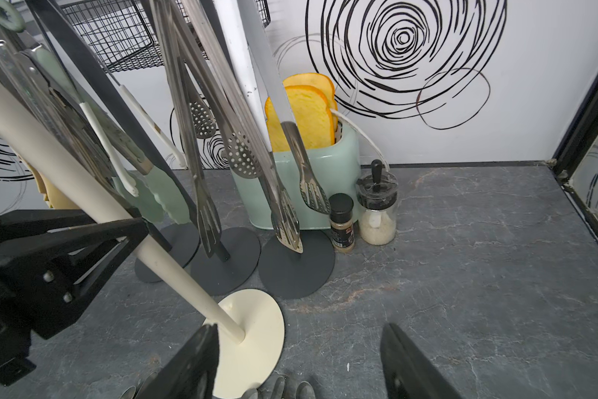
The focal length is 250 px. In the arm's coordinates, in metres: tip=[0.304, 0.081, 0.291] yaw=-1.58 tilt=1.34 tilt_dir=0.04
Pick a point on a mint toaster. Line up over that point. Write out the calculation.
Mint toaster: pixel (321, 167)
Going straight down, the gripper lands: below the picture
Gap right in the picture ≈ 0.001 m
Gap up in the picture ≈ 0.280 m
Picture right, in the arm's axes = (cos(yaw), sin(yaw)) = (cos(-1.58), sin(-1.58)) = (-0.009, -1.000)
Picture up, in the arm's axes = (-sin(yaw), cos(yaw)) = (1.000, -0.009)
Move = gap right × picture right + gap up × picture up = 0.001 × (-0.009, -1.000) + 0.280 × (1.000, -0.009) = (0.280, -0.004) m
Goal = tip + move = (0.304, 0.081) + (0.280, -0.004) = (0.584, 0.077) m
Length of the move = √(0.280² + (-0.004)²) = 0.280 m
Lined up before moving (within 0.02 m)? 0.280 ≥ 0.02, so no
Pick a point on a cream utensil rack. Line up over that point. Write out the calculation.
Cream utensil rack: pixel (180, 276)
Going straight down, the gripper lands: below the picture
Gap right in the picture ≈ -0.148 m
Gap up in the picture ≈ 0.103 m
Picture right, in the arm's axes = (cos(yaw), sin(yaw)) = (cos(-1.58), sin(-1.58)) = (-0.009, -1.000)
Picture up, in the arm's axes = (-sin(yaw), cos(yaw)) = (1.000, -0.009)
Move = gap right × picture right + gap up × picture up = -0.148 × (-0.009, -1.000) + 0.103 × (1.000, -0.009) = (0.104, 0.147) m
Goal = tip + move = (0.304, 0.081) + (0.104, 0.147) = (0.408, 0.228) m
Length of the move = √(0.104² + 0.147²) = 0.180 m
Lined up before moving (within 0.02 m)? 0.180 ≥ 0.02, so no
